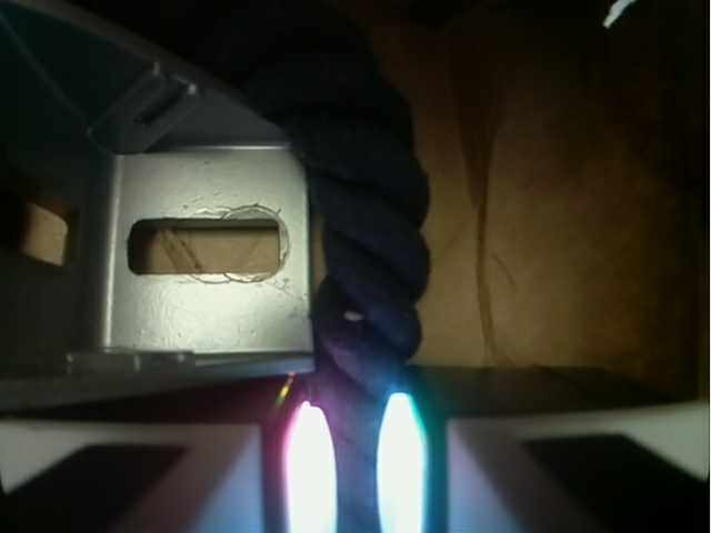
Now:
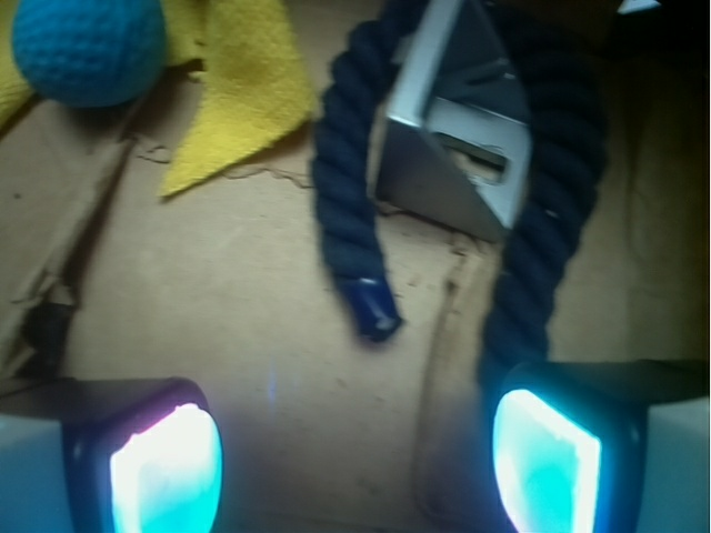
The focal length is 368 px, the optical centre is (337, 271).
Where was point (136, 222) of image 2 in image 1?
out of view
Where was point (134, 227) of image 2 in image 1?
out of view
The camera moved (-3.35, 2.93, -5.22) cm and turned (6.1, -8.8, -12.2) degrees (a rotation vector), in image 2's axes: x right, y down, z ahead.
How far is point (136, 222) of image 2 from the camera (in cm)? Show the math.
In image 1: out of view, so can't triangulate
Depth by eye ≈ 10.6 cm
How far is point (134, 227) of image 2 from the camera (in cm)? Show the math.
In image 1: out of view, so can't triangulate
Depth by eye ≈ 10.6 cm
